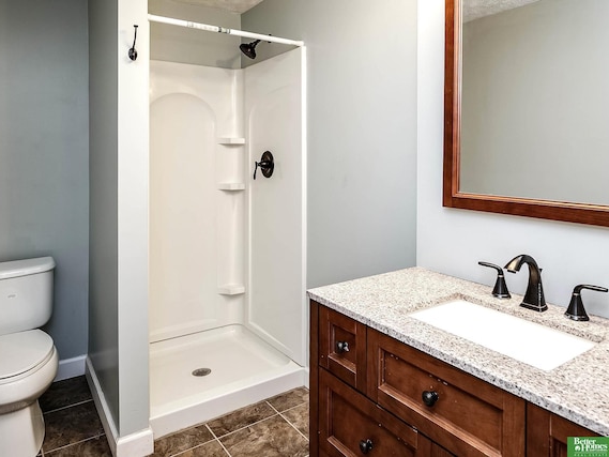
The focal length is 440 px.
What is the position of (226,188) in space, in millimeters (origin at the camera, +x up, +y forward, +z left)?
(280, 3131, 553)

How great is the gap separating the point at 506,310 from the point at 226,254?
88.0 inches

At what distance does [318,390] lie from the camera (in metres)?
1.47

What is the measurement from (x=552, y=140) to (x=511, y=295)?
50 centimetres

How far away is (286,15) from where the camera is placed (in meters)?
2.60

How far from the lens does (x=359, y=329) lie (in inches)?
50.6

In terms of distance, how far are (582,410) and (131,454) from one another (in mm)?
1860

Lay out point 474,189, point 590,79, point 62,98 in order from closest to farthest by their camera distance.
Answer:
point 590,79 < point 474,189 < point 62,98

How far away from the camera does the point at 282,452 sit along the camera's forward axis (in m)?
2.04

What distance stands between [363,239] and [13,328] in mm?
1882

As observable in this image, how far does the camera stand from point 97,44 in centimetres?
228

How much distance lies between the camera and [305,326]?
102 inches

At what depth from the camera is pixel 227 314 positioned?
10.8ft

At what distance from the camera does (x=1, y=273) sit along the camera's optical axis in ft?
7.44

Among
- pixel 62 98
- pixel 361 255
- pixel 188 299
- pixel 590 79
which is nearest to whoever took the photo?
pixel 590 79

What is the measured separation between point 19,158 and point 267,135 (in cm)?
143

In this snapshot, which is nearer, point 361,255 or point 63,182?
point 361,255

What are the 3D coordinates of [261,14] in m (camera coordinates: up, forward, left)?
(1.39, 2.87, 0.28)

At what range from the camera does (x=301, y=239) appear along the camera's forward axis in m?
2.55

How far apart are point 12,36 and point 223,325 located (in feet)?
7.25

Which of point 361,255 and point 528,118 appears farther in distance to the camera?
point 361,255

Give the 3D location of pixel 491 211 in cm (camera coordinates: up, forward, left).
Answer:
(6, 152, -64)

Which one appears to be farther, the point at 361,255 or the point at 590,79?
the point at 361,255
